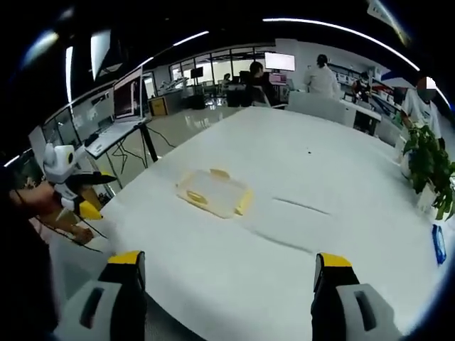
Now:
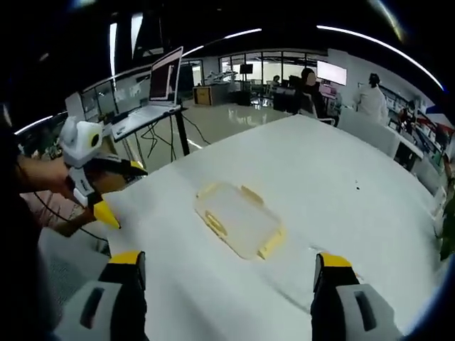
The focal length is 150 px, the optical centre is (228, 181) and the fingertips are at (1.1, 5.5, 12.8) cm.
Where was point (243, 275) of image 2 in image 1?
[227, 230]
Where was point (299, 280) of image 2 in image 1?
[274, 223]
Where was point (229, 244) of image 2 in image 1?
[209, 210]
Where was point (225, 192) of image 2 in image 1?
[198, 177]
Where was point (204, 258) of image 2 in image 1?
[193, 226]
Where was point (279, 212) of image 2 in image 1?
[245, 181]
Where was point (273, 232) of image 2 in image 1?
[243, 195]
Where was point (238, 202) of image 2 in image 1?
[210, 181]
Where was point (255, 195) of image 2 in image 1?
[222, 172]
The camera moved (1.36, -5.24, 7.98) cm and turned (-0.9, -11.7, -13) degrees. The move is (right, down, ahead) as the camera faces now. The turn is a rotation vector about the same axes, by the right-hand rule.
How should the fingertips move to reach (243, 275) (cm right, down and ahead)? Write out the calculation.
Same point in image 1: (227, 230)
Lens distortion: too large to triangulate
Estimated depth ~ 20.1 cm
Right of the camera ~ 2.4 cm
Down from the camera ~ 14.8 cm
From the fingertips = (right, down, depth) - fingertips = (2.4, 14.8, 20.1) - (1.1, 5.5, 12.8) = (1.3, 9.3, 7.3) cm
Is that point where the fingertips would close? no
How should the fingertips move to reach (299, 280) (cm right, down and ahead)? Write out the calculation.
Same point in image 1: (274, 223)
Lens distortion: too large to triangulate
Estimated depth ~ 18.2 cm
Right of the camera ~ 11.4 cm
Down from the camera ~ 15.8 cm
From the fingertips = (right, down, depth) - fingertips = (11.4, 15.8, 18.2) - (1.1, 5.5, 12.8) = (10.3, 10.3, 5.4) cm
Is that point where the fingertips would close? no
